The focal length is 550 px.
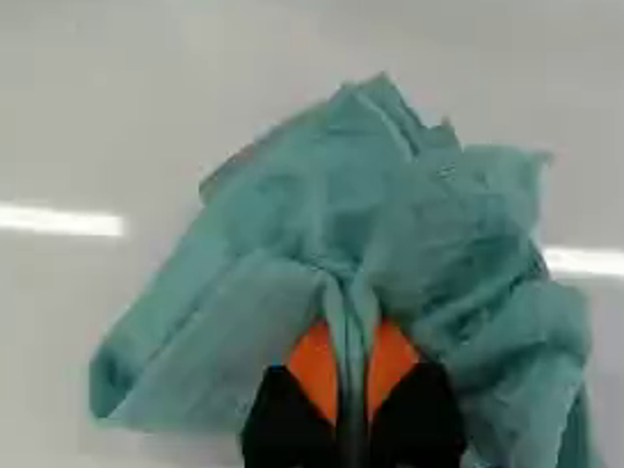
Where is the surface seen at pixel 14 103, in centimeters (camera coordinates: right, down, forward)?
(-14.3, -6.3, 27.5)

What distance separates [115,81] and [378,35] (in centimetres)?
13.3

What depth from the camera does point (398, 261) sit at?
14.5 cm

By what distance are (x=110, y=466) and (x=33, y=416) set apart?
0.04 metres

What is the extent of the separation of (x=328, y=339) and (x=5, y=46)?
25.2cm

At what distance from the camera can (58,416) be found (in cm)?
21.5

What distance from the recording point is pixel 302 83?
0.890 feet

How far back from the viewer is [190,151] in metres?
0.26

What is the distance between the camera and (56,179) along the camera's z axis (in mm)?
257

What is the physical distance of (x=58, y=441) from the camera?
0.691ft

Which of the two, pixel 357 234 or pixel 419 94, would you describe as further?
pixel 419 94

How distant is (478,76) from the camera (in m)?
0.27

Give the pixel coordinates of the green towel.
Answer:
[465,224]

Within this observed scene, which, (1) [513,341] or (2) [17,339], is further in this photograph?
(2) [17,339]

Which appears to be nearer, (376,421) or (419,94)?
(376,421)

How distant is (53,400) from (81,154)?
0.367 ft

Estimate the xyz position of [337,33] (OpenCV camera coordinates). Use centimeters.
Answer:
(1.3, -10.2, 28.2)

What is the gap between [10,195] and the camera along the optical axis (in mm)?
255
